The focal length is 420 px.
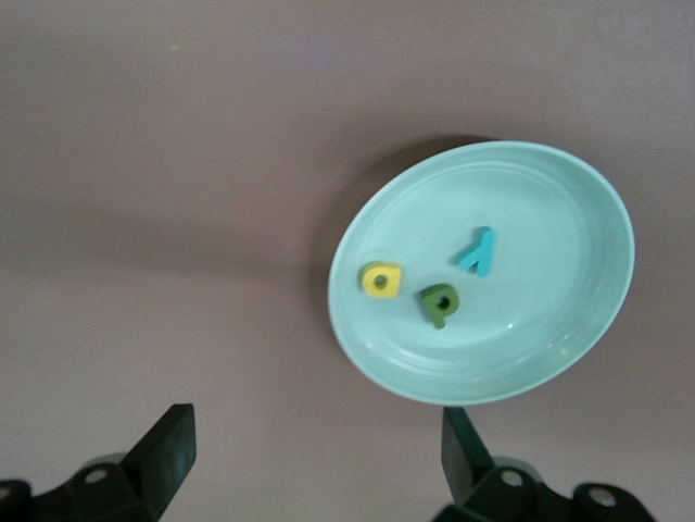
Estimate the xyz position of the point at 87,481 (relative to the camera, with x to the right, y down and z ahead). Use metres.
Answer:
(-0.065, 0.054, 0.102)

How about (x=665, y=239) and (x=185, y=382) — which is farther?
(x=185, y=382)

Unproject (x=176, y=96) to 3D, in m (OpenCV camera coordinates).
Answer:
(-0.099, -0.094, 0.237)

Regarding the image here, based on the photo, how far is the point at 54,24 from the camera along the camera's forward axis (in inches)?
8.58

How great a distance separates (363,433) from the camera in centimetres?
37.2

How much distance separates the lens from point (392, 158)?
0.845ft

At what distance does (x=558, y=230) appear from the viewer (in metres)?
0.276

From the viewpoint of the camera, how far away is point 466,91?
24.1 centimetres

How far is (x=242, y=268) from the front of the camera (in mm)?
290

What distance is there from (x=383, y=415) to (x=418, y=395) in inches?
2.34

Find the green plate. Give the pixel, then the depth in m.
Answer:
(544, 208), 0.269 m

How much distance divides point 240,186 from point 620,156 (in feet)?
0.785

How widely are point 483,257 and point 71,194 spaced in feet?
0.877

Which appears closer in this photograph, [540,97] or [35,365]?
[540,97]

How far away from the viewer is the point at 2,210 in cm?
26.4

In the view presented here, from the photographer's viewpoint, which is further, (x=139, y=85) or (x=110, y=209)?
(x=110, y=209)

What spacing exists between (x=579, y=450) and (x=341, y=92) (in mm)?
384

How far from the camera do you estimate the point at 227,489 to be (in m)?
0.405
